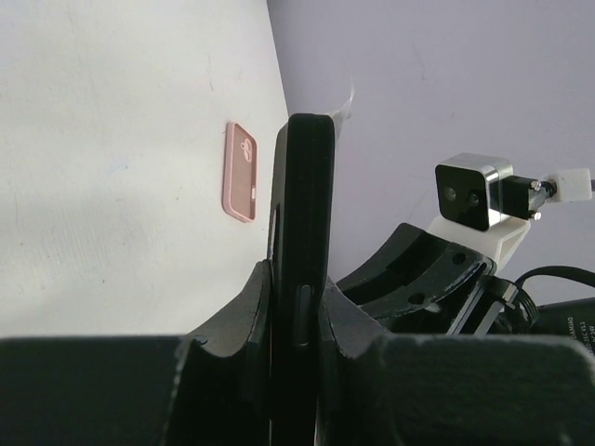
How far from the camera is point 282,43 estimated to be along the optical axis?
2.684ft

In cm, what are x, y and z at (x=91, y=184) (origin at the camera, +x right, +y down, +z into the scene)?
(-19.1, -4.0, 33.1)

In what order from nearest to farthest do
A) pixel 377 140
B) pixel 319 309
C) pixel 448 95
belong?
pixel 319 309
pixel 448 95
pixel 377 140

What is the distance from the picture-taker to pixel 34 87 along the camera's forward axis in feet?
0.963

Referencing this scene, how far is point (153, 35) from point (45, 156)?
0.221 m

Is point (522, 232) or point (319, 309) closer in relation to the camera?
point (319, 309)

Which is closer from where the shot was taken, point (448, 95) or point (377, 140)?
point (448, 95)

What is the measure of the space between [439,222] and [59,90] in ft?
1.089

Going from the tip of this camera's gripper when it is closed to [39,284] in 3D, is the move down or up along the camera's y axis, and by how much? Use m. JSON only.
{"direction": "down", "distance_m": 0.026}

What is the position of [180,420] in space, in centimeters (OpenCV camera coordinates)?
(-1.2, 1.9, 3.6)

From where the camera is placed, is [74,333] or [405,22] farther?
[405,22]

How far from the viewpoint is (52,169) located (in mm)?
299

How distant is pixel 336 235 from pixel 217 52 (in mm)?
472

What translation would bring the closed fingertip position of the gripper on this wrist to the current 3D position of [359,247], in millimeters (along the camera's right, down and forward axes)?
(139, 27, 701)

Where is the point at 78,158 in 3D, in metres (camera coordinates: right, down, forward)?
(-0.197, -0.062, 0.321)

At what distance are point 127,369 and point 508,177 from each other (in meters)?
0.228

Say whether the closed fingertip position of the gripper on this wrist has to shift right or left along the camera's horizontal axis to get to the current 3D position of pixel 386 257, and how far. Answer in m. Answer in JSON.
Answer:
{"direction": "right", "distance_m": 0.056}

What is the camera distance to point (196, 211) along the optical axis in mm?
465

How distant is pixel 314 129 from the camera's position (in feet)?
0.320

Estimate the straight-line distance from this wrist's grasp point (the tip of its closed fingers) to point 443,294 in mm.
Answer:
89

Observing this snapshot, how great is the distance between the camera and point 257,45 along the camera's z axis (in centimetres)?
69.0

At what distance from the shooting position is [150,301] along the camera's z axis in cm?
37.7

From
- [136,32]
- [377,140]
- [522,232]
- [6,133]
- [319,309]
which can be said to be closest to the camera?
[319,309]

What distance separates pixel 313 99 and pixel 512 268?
0.553m

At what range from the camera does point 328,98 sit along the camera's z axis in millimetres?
806

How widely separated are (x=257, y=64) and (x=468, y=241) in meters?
0.581

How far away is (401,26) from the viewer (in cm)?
72.7
